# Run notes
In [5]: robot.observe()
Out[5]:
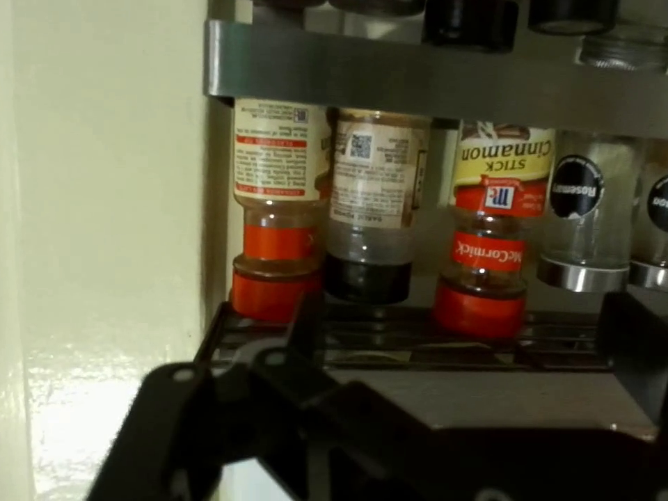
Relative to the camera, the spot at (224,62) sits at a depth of 175 millimetres.
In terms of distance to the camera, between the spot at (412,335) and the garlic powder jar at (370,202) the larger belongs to the spot at (412,335).
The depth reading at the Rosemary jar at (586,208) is 238 millimetres.
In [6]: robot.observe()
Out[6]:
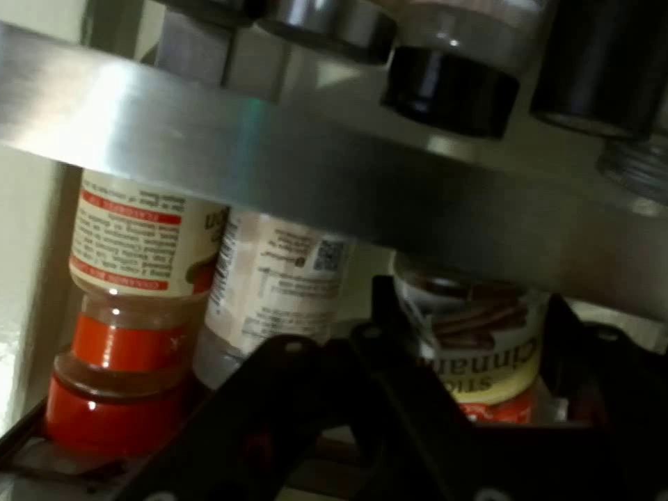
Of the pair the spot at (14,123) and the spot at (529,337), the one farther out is the spot at (529,337).
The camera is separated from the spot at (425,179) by 114 millimetres.
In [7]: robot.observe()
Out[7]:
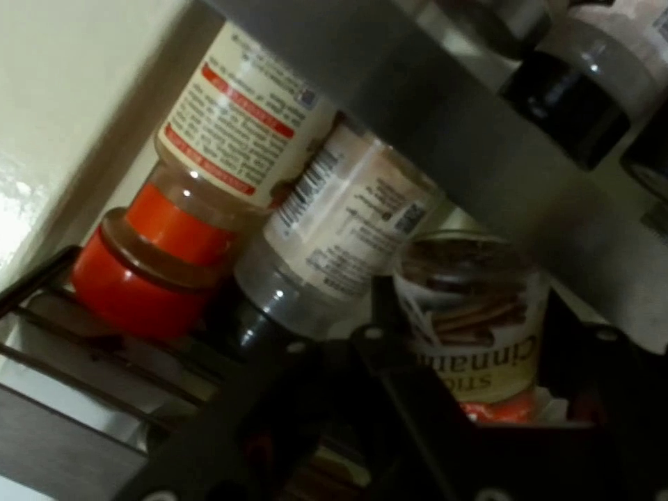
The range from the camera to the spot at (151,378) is 174 millimetres.
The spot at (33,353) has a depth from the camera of 157 millimetres.
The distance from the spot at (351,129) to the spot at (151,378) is 105 millimetres.
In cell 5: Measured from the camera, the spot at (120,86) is 237 millimetres away.
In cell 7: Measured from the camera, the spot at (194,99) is 151 millimetres away.
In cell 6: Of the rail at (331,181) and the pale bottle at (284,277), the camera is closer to the rail.
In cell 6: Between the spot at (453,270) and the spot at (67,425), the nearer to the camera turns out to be the spot at (453,270).
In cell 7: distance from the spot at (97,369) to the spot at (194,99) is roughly 90 millimetres
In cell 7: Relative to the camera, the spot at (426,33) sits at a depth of 108 millimetres.
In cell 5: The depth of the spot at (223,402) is 111 millimetres.
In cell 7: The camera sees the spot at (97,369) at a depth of 168 millimetres.
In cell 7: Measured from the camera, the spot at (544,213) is 123 millimetres away.
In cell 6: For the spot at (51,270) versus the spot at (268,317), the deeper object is the spot at (51,270).
